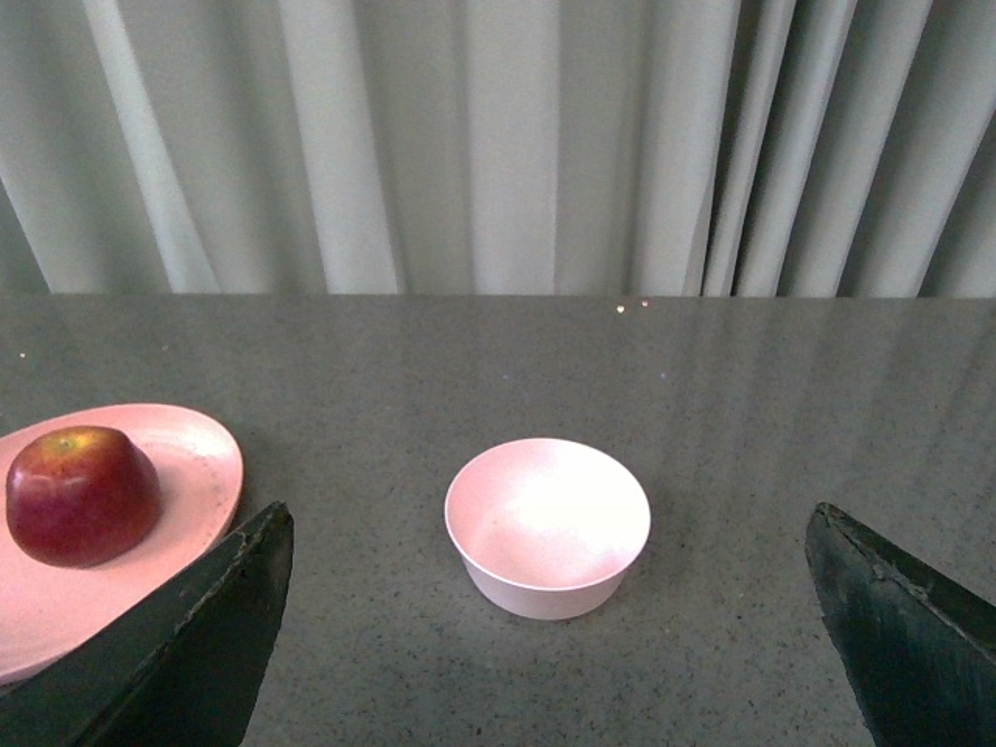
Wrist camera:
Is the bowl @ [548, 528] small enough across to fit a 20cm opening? Yes
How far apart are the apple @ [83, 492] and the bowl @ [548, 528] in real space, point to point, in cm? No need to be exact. Close to 29cm.
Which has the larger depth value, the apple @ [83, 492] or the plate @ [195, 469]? The plate, by depth.
